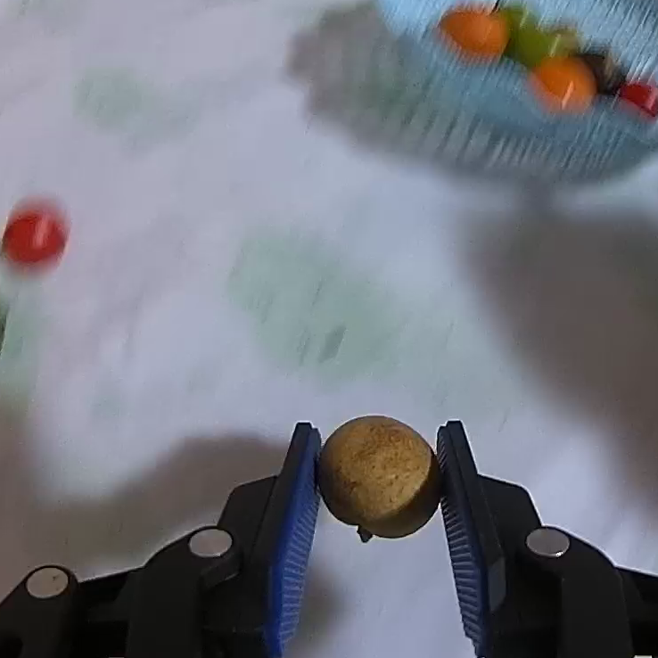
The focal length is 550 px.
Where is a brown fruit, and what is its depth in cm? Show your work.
Location: (376, 464)
Edge pixels: (375, 415), (381, 536)
Size in the image = √((381 − 375)² + (536 − 415)²) = 121 px
Real size ≈ 2.5 cm
Depth = focal length × real size ÷ size in the image = 550 × 2.5 ÷ 121 = 11.4 cm
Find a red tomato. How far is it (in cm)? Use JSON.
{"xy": [35, 239], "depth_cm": 18.4}
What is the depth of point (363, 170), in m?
0.24
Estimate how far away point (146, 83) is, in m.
0.27
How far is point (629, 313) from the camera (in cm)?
20.2
